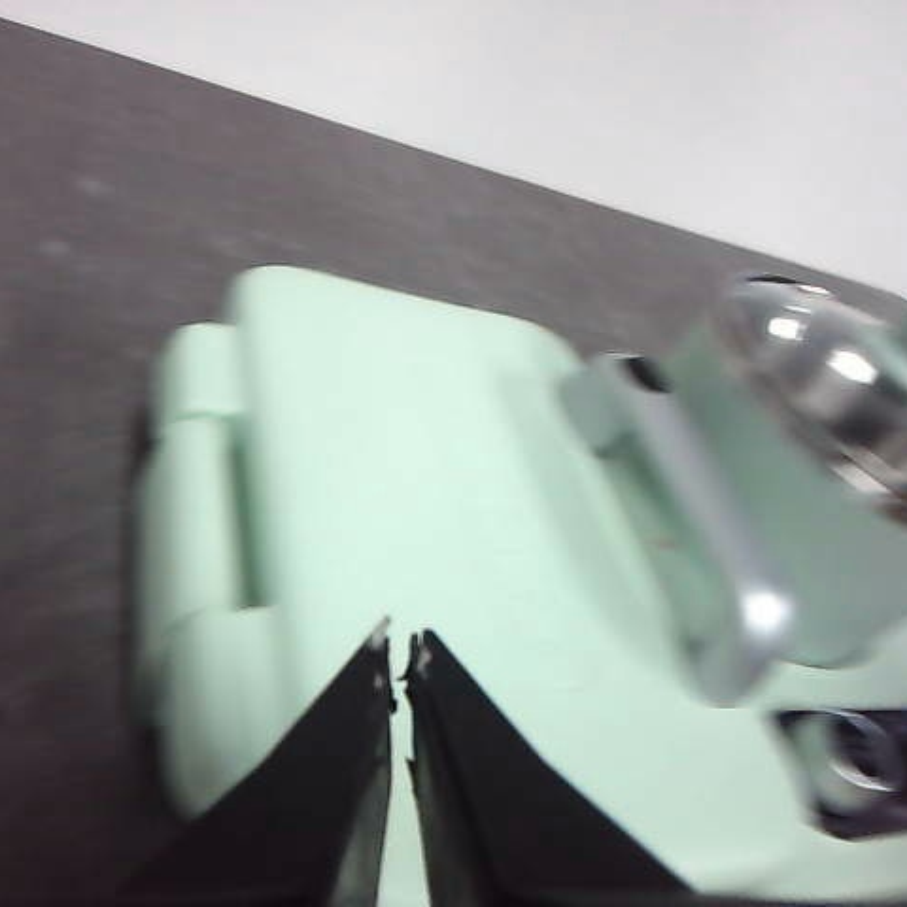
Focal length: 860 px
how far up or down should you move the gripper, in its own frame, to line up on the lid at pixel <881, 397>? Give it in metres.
It's 0.027 metres down.
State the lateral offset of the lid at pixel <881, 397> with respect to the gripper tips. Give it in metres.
0.189 metres right or so.
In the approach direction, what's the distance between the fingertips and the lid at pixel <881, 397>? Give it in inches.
It's 8.8 inches.
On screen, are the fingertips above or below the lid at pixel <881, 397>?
In the frame, the fingertips are below the lid at pixel <881, 397>.
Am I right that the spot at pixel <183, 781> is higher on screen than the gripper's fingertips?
No.
